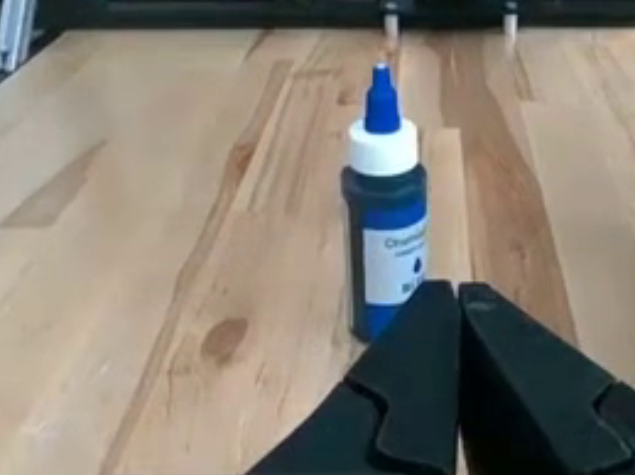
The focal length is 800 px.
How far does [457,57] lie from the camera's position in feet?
2.107

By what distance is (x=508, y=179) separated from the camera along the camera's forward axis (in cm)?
46.3

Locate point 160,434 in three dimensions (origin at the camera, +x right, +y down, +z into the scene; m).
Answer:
(-0.058, 0.074, 0.312)

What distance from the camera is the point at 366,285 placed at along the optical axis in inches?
12.99

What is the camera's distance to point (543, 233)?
0.412 meters

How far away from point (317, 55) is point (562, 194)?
0.292 meters

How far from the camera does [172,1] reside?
768 mm

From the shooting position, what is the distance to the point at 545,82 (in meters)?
0.591

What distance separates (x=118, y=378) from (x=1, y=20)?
465 mm

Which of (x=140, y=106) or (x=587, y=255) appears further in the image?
(x=140, y=106)

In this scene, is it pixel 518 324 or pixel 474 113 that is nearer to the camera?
pixel 518 324

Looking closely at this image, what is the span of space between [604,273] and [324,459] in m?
0.346

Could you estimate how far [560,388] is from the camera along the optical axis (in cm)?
7.2

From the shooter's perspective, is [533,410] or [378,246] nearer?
[533,410]

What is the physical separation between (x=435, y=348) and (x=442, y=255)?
322mm

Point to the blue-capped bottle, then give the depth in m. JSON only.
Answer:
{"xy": [383, 236], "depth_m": 0.314}

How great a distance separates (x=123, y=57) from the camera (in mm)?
691

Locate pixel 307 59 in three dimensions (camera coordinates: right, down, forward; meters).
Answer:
(-0.007, -0.149, 0.661)
